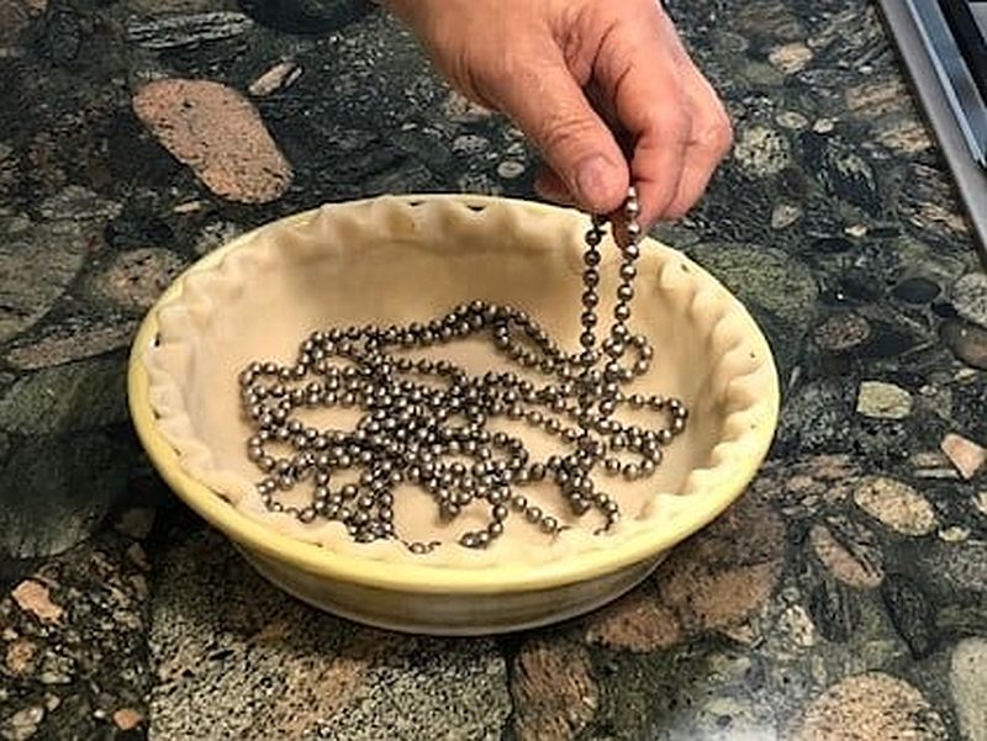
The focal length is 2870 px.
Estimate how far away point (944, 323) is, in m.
1.214
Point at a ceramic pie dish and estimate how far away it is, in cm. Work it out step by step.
Pixel: (420, 289)
Edge pixels: (133, 368), (770, 432)
Span in the image = sqrt((770 - 133)^2 + (432 - 368)^2) = 640 px
True span: about 24.5 cm
Distance = focal length * true span / span in the image = 2870 * 24.5 / 640 = 109.9 cm
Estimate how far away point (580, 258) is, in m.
1.152
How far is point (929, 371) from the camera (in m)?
1.185
